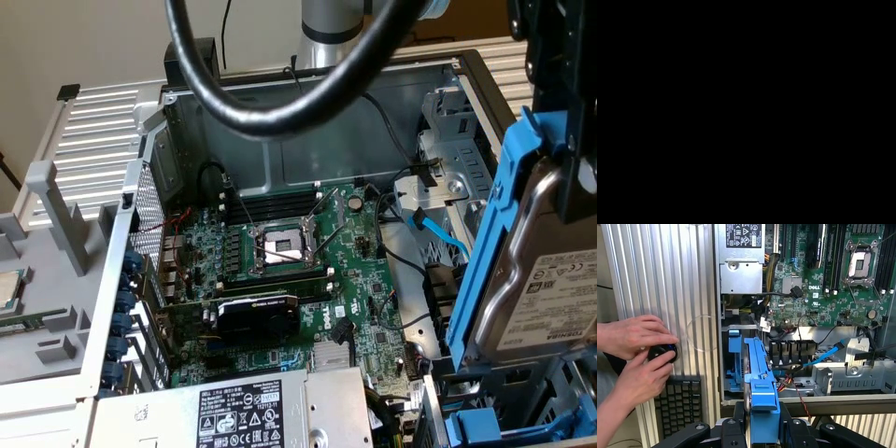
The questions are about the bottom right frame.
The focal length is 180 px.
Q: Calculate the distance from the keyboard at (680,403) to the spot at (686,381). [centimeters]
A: 6.1 centimeters.
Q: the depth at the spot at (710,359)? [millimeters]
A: 487 millimeters.
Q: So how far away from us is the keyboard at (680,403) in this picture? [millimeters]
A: 478 millimeters.
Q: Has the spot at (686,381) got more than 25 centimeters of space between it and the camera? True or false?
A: True.
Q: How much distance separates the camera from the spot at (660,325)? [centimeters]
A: 42.7 centimeters.
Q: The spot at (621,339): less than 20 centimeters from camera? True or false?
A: False.
